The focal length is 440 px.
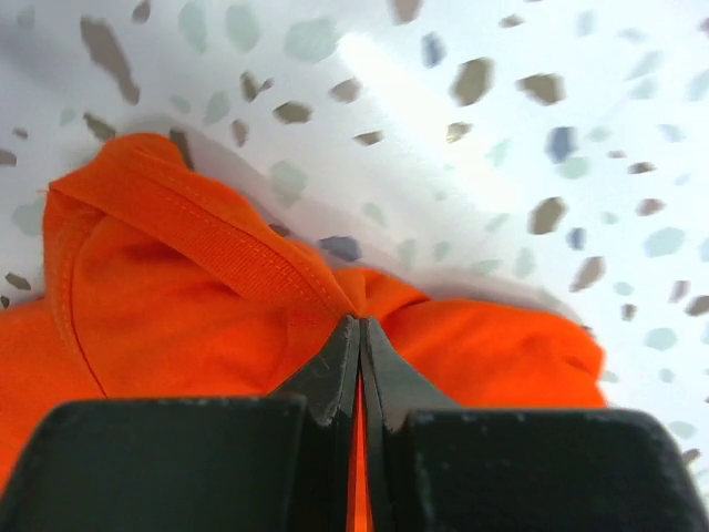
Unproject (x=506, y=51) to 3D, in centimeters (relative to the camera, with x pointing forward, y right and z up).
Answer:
(17.4, 5.8, 8.9)

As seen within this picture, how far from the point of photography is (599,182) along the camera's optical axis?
200 millimetres

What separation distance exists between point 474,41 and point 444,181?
56mm

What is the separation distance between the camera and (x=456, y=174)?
19.1cm

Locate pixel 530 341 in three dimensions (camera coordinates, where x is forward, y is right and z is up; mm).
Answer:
(213, 82, -34)

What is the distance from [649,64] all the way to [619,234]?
0.075 meters

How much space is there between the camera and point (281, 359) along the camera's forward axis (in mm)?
184

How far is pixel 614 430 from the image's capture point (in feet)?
0.106

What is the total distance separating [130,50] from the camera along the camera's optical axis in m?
0.161

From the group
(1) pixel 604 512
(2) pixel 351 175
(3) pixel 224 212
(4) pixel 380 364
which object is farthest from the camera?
(2) pixel 351 175

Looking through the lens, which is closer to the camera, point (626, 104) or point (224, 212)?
point (224, 212)

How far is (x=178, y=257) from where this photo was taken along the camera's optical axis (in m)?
0.173

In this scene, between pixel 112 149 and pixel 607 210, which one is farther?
pixel 607 210

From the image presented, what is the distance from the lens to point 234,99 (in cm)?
17.1

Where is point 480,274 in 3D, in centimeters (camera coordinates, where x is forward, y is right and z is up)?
(21.1, 5.7, -0.1)

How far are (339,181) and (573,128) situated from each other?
105mm

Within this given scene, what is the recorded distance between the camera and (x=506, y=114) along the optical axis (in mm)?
184

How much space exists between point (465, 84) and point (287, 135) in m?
0.076

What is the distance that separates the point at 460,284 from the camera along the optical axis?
212mm

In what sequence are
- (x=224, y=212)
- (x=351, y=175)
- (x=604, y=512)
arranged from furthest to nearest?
(x=351, y=175), (x=224, y=212), (x=604, y=512)

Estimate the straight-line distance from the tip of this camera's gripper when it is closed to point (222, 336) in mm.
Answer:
64

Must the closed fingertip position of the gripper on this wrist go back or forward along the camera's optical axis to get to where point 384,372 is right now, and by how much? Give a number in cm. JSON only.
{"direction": "back", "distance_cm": 5.7}

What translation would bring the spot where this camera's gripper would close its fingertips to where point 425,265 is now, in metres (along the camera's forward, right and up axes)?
(0.057, 0.031, 0.021)

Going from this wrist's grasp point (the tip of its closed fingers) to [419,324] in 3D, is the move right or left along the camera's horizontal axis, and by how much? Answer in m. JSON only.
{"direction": "right", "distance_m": 0.027}

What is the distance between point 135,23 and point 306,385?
0.152 meters

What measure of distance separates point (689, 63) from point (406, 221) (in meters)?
0.137

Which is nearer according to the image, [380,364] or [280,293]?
[380,364]
